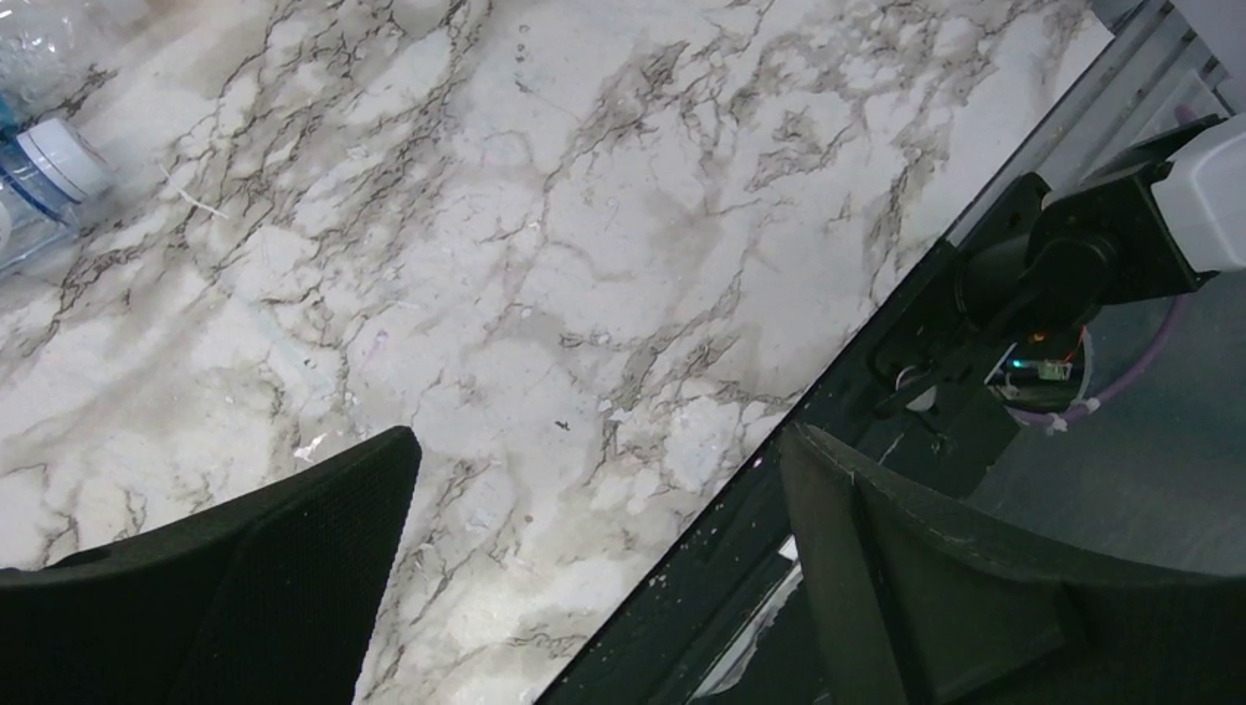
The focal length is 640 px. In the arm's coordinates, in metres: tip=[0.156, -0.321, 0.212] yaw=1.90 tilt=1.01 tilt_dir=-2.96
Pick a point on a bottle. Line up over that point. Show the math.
Bottle: at (53, 169)
Going straight down, the gripper lands at: (520, 438)
Offset right in the image ≈ -0.202 m
Offset up in the image ≈ 0.112 m
Image right, in the arm's axes = (cos(yaw), sin(yaw)) = (cos(1.90), sin(1.90)) = (-0.323, 0.946)
Image up, in the arm's axes = (-sin(yaw), cos(yaw)) = (-0.946, -0.323)
Move = offset right × image right + offset up × image up = -0.202 × (-0.323, 0.946) + 0.112 × (-0.946, -0.323) = (-0.041, -0.227) m
New position = tip + move = (0.156, -0.321) + (-0.041, -0.227) = (0.115, -0.548) m
Length of the move = √((-0.041)² + (-0.227)²) = 0.231 m
Lined up before moving (within 0.02 m)? 0.231 ≥ 0.02, so no
